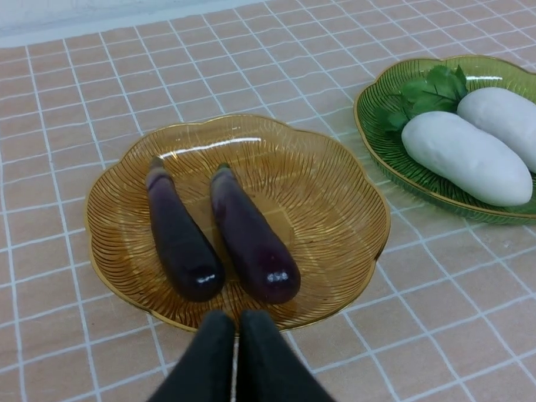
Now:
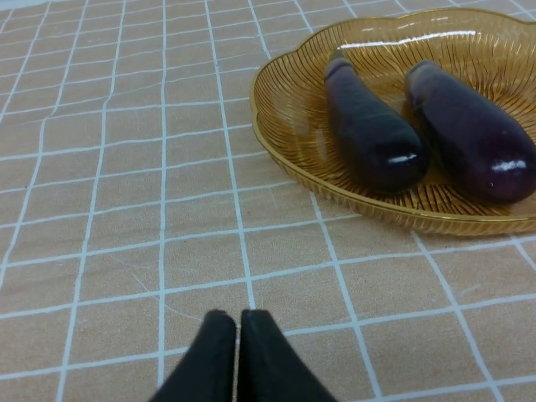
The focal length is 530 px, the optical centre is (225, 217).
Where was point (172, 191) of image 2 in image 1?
[24, 308]
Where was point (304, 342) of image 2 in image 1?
out of view
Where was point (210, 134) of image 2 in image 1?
[53, 240]
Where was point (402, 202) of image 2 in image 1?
[211, 302]
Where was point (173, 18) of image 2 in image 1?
[3, 98]
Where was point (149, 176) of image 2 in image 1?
[1, 293]
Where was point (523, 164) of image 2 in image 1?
[287, 277]
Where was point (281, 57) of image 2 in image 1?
[108, 171]
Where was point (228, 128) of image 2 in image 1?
[69, 233]
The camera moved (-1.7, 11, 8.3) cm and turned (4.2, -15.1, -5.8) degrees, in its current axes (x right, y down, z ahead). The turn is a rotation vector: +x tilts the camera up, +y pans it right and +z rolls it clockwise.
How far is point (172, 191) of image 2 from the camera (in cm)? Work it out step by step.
In image 1: (24, 308)
Lens distortion: small
With the camera's turn undone = (24, 308) rotated by (-4.2, 15.1, 5.8) degrees = (161, 329)
Parallax in y = 329 - 191 = 138 px
Pixels from centre = 329 - 217 = 112 px
Depth = (focal length * move down - pixels from centre * move ahead) / parallax = (530 * 11 - 112 * 8.3) / 138 = (5830 - 929.6) / 138 = 4900.4 / 138 = 35.5 cm
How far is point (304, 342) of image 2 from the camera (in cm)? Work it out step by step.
In image 1: out of view, so can't triangulate
Depth ≈ 25.5 cm
